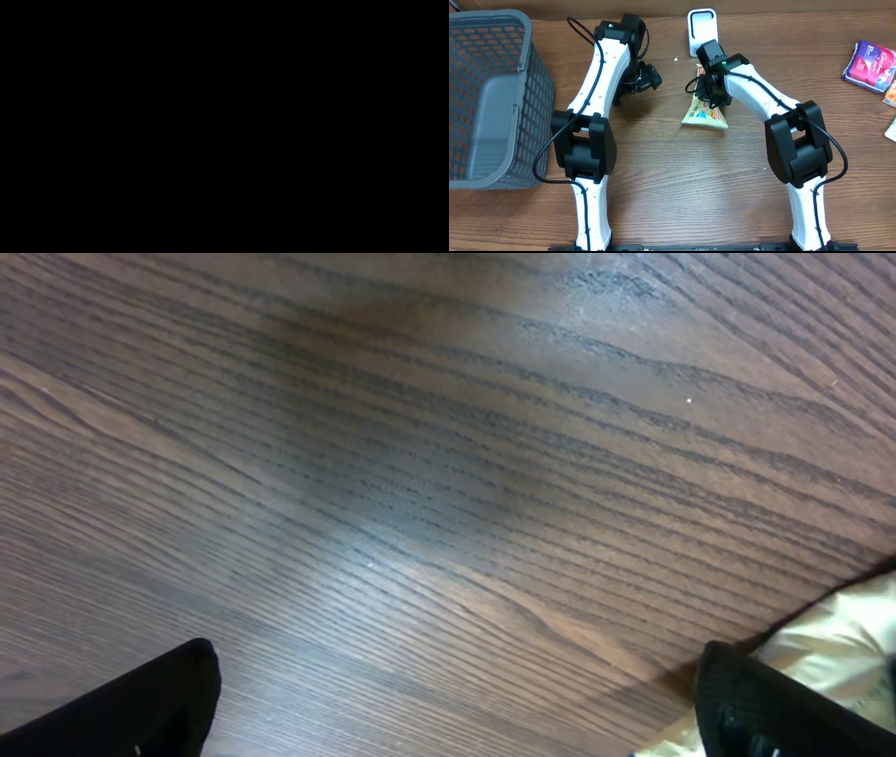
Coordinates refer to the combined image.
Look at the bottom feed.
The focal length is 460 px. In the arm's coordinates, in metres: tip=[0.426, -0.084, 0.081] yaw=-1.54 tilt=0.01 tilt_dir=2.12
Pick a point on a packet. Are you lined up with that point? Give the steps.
Packet: pixel (841, 652)
Spot straight below the gripper: (449, 492)
Gap right in the image ≈ 0.174 m
Gap up in the image ≈ -0.071 m
Image right, in the arm's axes = (cos(yaw), sin(yaw)) = (cos(-1.54), sin(-1.54)) = (0.031, -1.000)
Image up, in the arm's axes = (-sin(yaw), cos(yaw)) = (1.000, 0.031)
Move = gap right · image right + gap up · image up = 0.174 · (0.031, -1.000) + (-0.071) · (1.000, 0.031) = (-0.066, -0.176) m
Target = tip + move = (0.426, -0.084) + (-0.066, -0.176) = (0.360, -0.260) m
Length of the move = √((-0.066)² + (-0.176)²) = 0.188 m
Lined up (within 0.02 m)? 0.188 ≥ 0.02, so no
